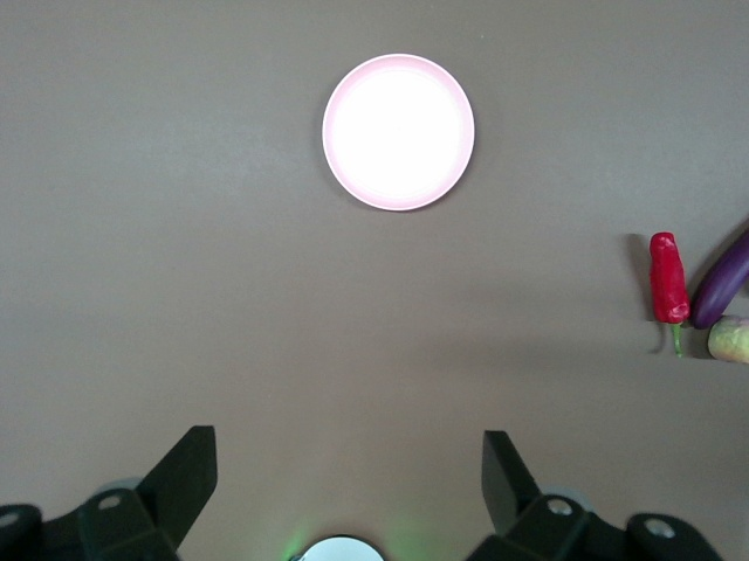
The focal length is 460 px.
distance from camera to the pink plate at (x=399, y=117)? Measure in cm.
Around 60.6 centimeters.

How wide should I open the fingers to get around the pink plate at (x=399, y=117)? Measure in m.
0.198 meters or so.

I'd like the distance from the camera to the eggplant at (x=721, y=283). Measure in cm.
Depth: 60.7 centimeters.

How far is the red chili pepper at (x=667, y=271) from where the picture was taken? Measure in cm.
It's roughly 59.7 centimeters from the lens.

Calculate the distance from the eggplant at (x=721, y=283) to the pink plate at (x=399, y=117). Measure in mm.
About 489 millimeters, straight-line.

